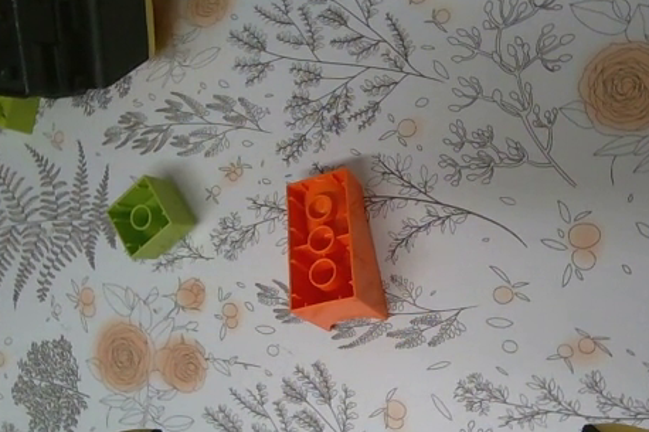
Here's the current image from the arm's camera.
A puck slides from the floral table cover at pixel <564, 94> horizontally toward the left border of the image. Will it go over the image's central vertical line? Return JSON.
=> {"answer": "yes"}
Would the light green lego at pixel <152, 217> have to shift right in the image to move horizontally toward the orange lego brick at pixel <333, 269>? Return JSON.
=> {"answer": "yes"}
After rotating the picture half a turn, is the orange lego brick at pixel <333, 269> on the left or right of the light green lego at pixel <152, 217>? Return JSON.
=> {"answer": "left"}
